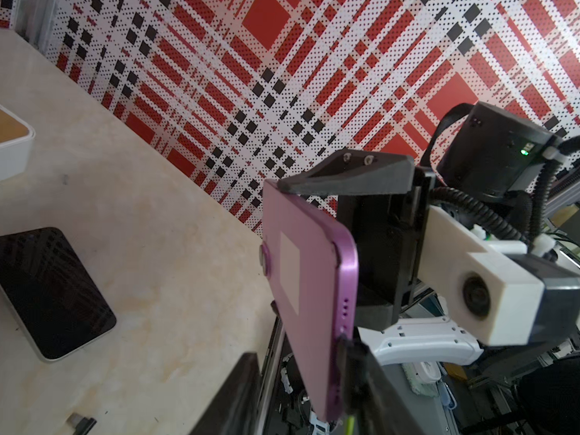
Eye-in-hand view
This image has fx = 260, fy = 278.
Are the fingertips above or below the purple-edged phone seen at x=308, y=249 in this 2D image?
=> Below.
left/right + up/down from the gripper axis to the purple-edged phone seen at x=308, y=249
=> Right by 2 mm / up by 29 mm.
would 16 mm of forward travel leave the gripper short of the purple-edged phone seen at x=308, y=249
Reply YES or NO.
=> YES.
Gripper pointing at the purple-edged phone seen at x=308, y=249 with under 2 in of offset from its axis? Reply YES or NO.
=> YES.
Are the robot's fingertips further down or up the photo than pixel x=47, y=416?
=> Up.
